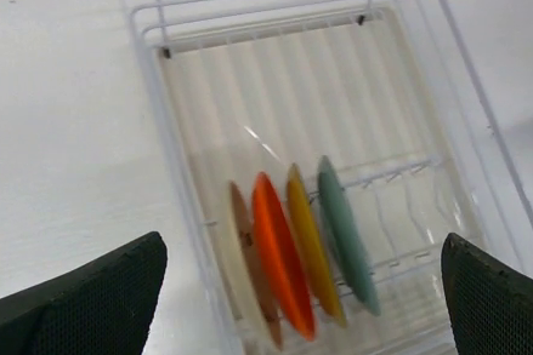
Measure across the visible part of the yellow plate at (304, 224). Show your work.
True span ~ 12.2 cm
Edge pixels: (288, 172), (332, 317)
Apparent span = sqrt((332 - 288)**2 + (317 - 172)**2) = 152 px
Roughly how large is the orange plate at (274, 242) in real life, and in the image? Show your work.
True span ~ 12.8 cm
Edge pixels: (255, 183), (307, 338)
Apparent span = sqrt((307 - 255)**2 + (338 - 183)**2) = 163 px
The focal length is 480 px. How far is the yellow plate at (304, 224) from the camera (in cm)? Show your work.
Distance = focal length * true span / apparent span = 480 * 12.2 / 152 = 38.5 cm
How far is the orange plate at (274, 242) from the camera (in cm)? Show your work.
Distance = focal length * true span / apparent span = 480 * 12.8 / 163 = 37.7 cm
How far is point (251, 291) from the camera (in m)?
0.331
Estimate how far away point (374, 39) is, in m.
0.589
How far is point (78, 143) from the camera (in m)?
0.488
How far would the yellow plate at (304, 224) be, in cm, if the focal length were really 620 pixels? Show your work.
Distance = focal length * true span / apparent span = 620 * 12.2 / 152 = 49.8 cm
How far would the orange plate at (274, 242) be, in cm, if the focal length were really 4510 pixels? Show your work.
Distance = focal length * true span / apparent span = 4510 * 12.8 / 163 = 354.2 cm
